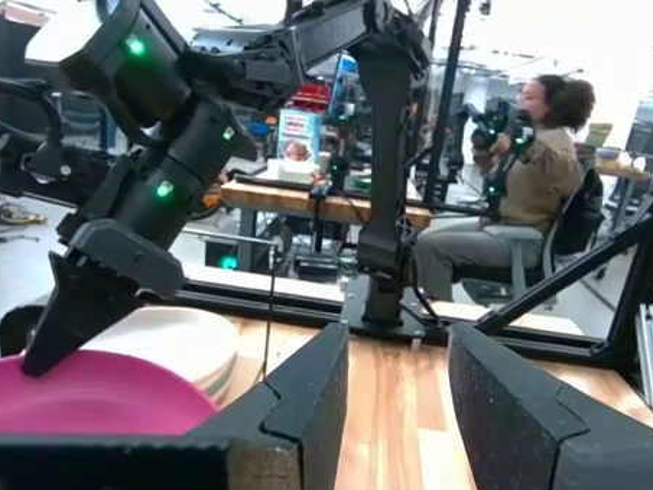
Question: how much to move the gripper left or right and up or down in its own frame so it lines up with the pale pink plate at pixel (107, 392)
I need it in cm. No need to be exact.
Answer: The gripper should go 19 centimetres left and 14 centimetres down.

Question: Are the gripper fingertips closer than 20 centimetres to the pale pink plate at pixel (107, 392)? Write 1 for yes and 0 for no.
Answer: 0

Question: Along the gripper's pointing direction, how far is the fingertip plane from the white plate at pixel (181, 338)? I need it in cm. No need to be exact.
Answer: The white plate at pixel (181, 338): 32 centimetres.

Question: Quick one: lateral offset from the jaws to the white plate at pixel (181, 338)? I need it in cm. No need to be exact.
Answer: Just about 19 centimetres left.

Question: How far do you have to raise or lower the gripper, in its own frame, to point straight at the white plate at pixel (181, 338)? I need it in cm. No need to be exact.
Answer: In the tool frame, the vertical correction needed to align with the white plate at pixel (181, 338) is 18 centimetres down.

